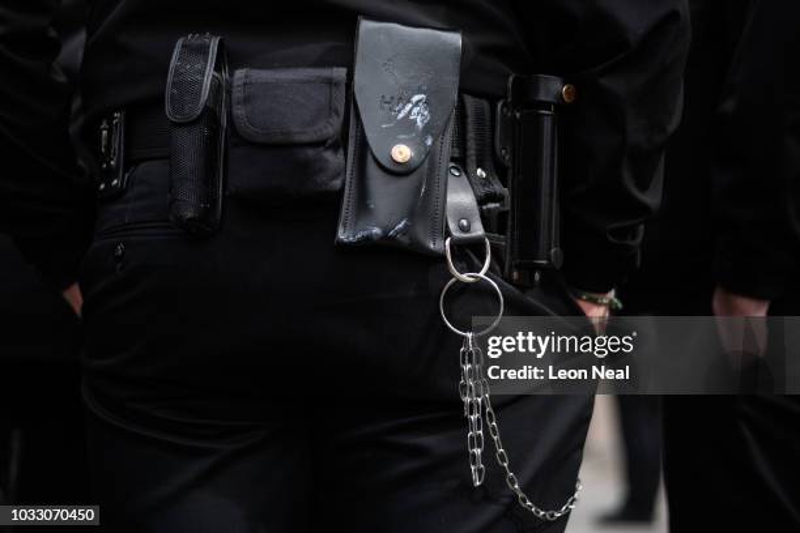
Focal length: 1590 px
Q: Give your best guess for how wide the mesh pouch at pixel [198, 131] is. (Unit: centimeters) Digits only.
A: 4.0
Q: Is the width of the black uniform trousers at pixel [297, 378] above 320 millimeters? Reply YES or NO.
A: YES
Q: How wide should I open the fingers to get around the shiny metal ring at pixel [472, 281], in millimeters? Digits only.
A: 49
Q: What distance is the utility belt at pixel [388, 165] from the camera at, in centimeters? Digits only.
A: 120.2
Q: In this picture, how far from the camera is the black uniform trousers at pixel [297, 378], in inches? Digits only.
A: 47.7
